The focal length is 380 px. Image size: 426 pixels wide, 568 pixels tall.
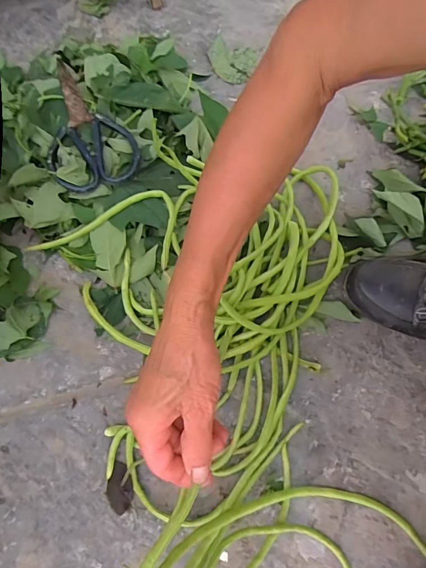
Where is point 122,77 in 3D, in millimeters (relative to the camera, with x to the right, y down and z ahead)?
(-109, -251, 459)

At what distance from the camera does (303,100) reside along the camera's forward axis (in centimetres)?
23.8

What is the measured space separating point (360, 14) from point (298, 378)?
0.34m

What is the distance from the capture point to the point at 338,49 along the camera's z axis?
0.698 feet

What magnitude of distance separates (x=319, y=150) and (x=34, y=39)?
1.487ft

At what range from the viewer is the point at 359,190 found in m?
0.49

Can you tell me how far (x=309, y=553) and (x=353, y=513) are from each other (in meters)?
0.06

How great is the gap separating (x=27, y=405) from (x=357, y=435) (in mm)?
371

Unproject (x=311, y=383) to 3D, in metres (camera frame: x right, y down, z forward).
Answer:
(0.113, 0.114, 0.433)

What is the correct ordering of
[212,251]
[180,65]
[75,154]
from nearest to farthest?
[212,251] → [75,154] → [180,65]

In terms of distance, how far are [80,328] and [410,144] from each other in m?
0.47

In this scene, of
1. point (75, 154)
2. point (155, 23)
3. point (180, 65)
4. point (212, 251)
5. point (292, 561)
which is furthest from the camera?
point (155, 23)

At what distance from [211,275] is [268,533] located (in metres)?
0.28

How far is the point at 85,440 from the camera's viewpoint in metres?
0.42

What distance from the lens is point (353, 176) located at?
0.50m

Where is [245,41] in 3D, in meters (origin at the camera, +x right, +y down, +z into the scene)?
(0.048, -0.353, 0.550)

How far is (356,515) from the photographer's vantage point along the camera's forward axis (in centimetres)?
39.6

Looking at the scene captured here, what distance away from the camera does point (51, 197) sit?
1.469ft

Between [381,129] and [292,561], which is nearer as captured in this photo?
[292,561]

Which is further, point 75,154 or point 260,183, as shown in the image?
point 75,154

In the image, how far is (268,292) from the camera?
43.3 centimetres

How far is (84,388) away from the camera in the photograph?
1.426ft

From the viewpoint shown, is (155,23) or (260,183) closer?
(260,183)
